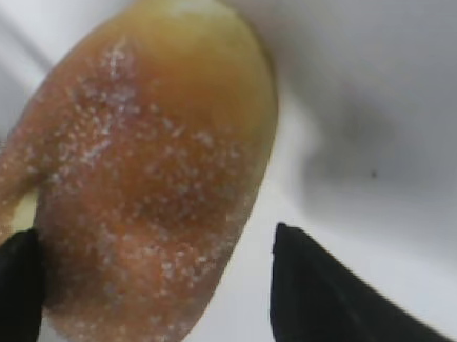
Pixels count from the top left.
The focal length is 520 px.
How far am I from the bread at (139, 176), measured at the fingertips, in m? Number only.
0.029

